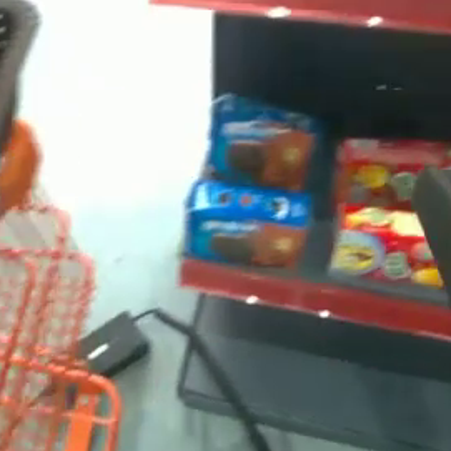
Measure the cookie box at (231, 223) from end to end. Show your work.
Actual size ≈ 13.4 cm
Opposite edges: (187, 216), (305, 235)
Size in the image = √((305 - 187)² + (235 - 216)²) = 120 px
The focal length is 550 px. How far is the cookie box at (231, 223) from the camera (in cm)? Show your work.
Depth = focal length · actual size / size in the image = 550 · 13.4 / 120 = 61.4 cm
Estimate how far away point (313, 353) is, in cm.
109.2
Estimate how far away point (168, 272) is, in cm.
130.0
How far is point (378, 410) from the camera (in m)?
1.026
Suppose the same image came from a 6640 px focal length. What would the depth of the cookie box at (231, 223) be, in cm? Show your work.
Depth = focal length · actual size / size in the image = 6640 · 13.4 / 120 = 741.5 cm
